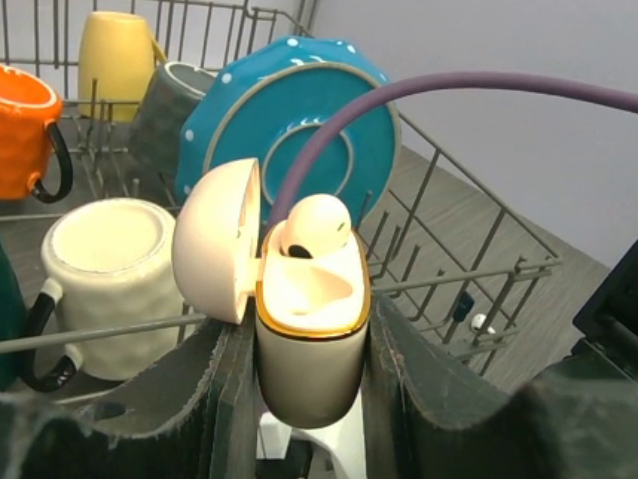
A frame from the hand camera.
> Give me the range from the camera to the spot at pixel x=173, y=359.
4 inches
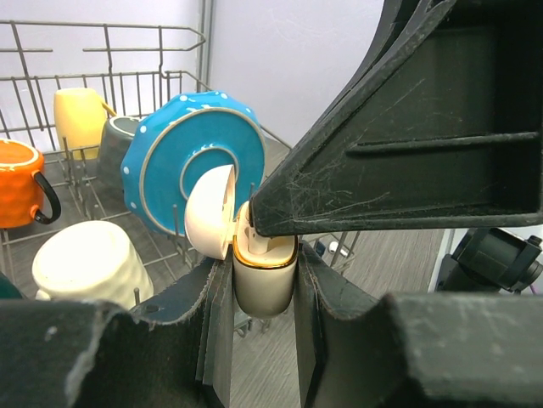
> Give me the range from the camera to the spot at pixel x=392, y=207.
4 inches
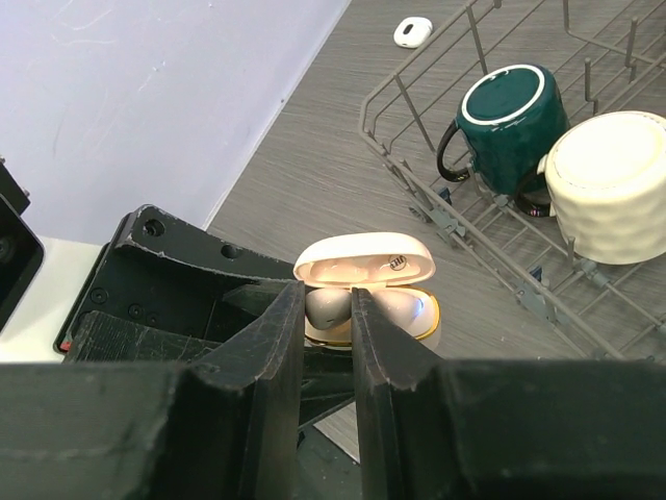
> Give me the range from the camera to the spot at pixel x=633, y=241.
12 inches
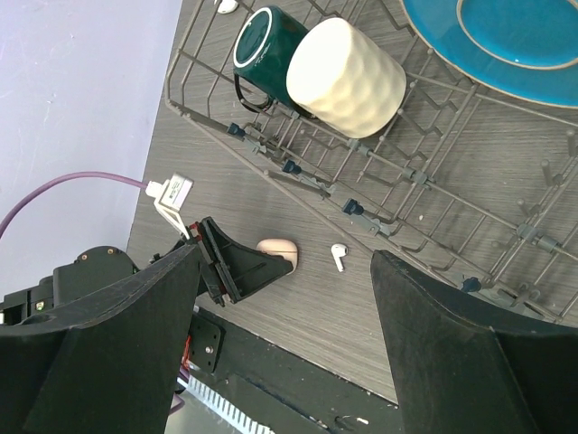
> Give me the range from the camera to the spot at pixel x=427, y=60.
14 inches
